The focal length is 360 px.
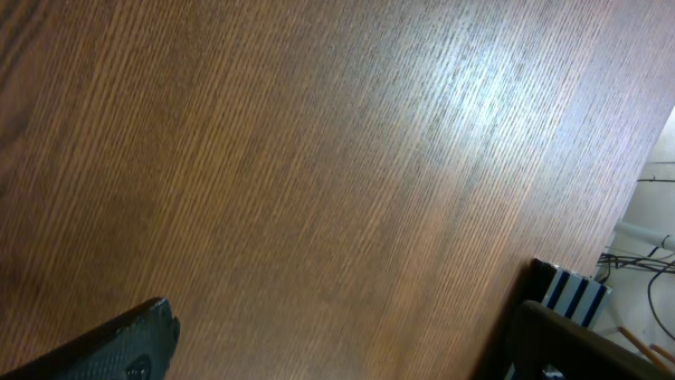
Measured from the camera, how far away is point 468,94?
0.225m

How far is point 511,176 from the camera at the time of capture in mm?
246

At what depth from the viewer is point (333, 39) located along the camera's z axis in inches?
7.79

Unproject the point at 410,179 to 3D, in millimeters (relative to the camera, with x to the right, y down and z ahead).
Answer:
(46, -7, 228)

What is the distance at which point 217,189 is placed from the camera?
0.200 meters

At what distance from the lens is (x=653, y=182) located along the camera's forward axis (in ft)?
4.325

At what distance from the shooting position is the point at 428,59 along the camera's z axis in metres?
0.213

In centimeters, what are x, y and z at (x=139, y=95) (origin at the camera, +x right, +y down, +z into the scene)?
(-9.9, -4.7, 18.1)

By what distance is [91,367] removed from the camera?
6.5 centimetres

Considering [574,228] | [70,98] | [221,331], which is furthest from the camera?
[574,228]

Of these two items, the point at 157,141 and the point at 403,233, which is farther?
the point at 403,233

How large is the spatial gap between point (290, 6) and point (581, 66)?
0.199 m

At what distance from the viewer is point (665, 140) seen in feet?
4.221

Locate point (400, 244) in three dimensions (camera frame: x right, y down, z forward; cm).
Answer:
(4.1, 3.5, 23.6)

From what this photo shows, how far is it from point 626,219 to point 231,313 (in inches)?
62.48

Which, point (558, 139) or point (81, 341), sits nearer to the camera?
point (81, 341)

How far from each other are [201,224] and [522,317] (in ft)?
0.544

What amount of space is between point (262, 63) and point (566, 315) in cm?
27.0

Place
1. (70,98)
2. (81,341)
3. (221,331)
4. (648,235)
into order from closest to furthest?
(81,341), (70,98), (221,331), (648,235)

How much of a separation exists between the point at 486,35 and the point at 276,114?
0.452ft

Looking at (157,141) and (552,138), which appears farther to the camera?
(552,138)

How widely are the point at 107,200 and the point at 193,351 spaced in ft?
0.331

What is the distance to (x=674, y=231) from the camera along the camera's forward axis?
1386 millimetres
